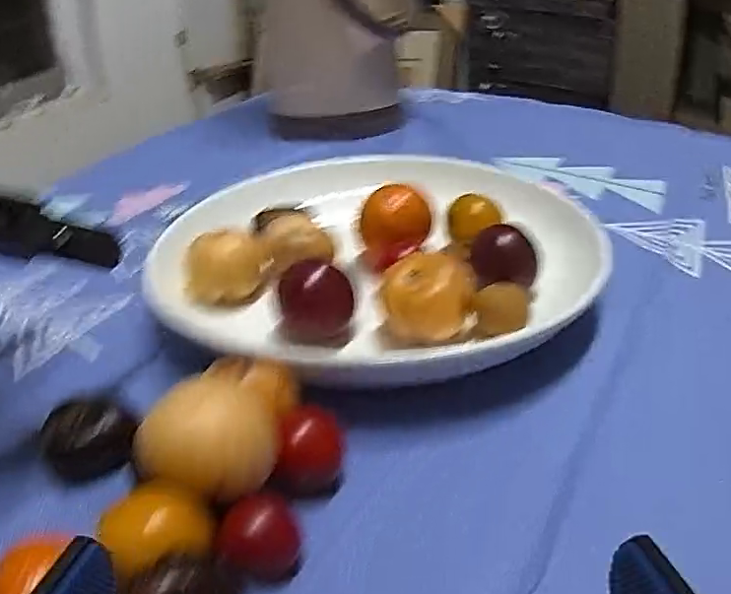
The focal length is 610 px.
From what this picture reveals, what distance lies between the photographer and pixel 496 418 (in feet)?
0.827

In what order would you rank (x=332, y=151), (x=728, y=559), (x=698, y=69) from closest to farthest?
1. (x=728, y=559)
2. (x=332, y=151)
3. (x=698, y=69)

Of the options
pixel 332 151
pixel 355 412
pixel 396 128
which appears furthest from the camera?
pixel 396 128

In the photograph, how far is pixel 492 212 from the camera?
0.342 m

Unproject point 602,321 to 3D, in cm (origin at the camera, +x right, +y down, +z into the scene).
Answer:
(12.9, 1.1, 31.4)

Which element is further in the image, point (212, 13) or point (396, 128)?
point (212, 13)

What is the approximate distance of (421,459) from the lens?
232 millimetres

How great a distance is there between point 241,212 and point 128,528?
0.895ft

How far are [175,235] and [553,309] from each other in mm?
224

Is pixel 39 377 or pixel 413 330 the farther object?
pixel 39 377

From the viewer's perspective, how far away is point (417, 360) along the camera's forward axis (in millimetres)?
232

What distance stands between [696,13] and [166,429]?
155.0cm

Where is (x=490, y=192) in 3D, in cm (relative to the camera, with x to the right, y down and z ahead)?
(8.7, -7.4, 41.6)

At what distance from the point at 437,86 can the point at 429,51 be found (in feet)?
0.314

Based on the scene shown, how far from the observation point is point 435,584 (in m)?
0.180

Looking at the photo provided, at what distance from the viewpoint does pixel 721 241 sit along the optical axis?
1.315ft

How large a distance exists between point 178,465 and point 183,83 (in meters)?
1.695

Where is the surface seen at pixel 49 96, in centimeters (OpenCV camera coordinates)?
(-83.6, -56.4, 140.9)

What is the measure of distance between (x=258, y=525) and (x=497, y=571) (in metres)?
0.081

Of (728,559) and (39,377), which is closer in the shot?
(728,559)

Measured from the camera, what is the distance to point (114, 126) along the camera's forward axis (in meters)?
1.509

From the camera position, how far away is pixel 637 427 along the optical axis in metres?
0.240

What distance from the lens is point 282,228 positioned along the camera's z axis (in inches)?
13.37
